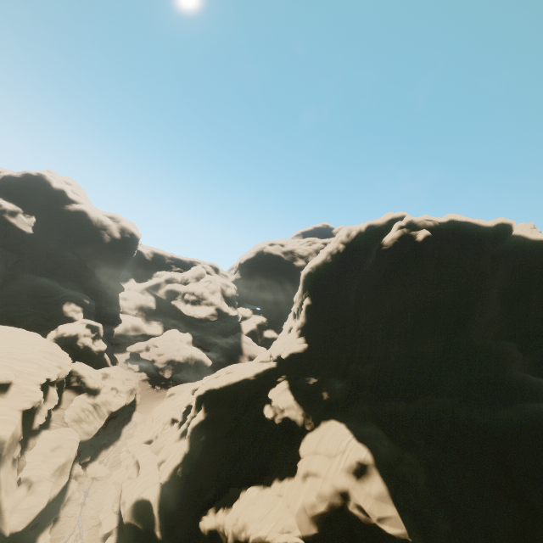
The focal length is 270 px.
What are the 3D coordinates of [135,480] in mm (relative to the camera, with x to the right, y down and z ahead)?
(-15925, 24457, 31750)

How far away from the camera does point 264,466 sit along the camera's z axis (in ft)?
91.7

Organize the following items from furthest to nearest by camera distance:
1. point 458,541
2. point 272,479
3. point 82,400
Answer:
point 82,400, point 272,479, point 458,541

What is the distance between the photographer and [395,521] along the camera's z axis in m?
20.0

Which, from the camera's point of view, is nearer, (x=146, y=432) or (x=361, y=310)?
(x=361, y=310)

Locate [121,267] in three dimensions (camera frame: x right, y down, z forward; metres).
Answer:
(-42.95, -1.10, 77.88)

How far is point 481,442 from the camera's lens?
81.3 feet

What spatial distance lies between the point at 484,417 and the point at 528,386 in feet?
21.2

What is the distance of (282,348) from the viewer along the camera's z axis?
115 feet

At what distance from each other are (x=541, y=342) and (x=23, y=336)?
68.7m

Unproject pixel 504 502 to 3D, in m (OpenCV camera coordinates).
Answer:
(18.83, 18.69, 21.95)

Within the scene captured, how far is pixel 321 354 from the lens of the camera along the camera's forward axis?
110ft

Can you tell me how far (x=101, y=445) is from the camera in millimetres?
39469

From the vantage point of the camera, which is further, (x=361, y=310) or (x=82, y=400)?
(x=82, y=400)

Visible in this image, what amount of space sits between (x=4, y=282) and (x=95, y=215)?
94.1ft

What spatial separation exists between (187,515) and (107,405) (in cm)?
2340

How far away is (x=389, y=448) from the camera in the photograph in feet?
79.7

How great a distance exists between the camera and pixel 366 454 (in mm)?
23438

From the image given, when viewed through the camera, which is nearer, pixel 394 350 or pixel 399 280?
pixel 399 280

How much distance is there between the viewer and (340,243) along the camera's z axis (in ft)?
114

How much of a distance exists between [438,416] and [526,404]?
8133 mm

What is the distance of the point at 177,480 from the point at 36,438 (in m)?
17.3

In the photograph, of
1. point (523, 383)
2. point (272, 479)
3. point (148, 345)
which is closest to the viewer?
point (272, 479)
